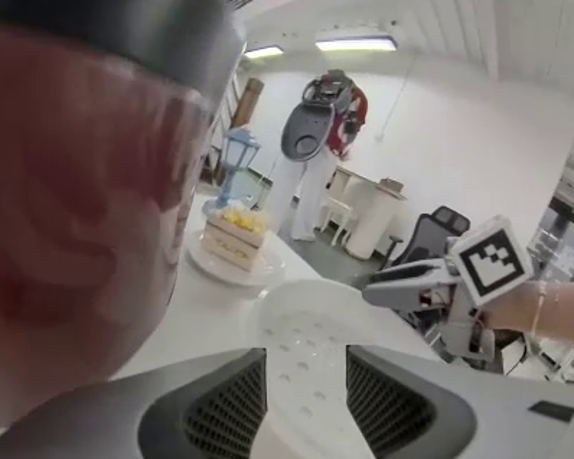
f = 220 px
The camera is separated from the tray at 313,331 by 0.25m.
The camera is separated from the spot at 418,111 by 2.05m.
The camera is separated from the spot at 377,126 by 2.42m.
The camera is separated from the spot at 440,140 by 1.89m.
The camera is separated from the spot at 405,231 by 2.13m.
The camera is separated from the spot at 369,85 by 2.49m.
